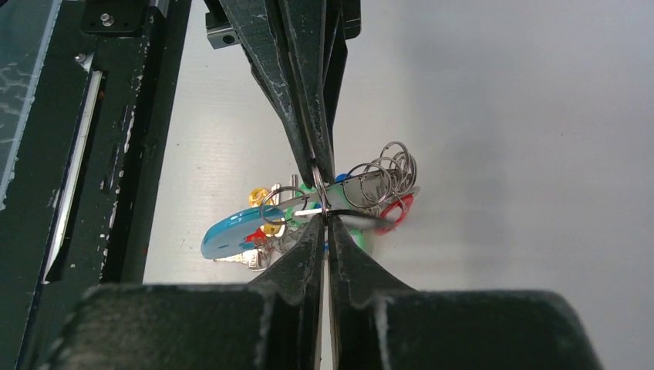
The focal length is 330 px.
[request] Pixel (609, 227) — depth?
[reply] About 310 millimetres.
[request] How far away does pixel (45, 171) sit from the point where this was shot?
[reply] About 345 millimetres.
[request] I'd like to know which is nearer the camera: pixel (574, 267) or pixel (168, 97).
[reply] Pixel (574, 267).
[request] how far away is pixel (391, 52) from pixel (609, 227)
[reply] About 277 millimetres.
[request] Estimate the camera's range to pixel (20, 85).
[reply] About 371 millimetres.
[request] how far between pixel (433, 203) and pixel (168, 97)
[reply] About 313 millimetres.
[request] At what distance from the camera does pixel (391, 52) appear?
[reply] About 365 millimetres.
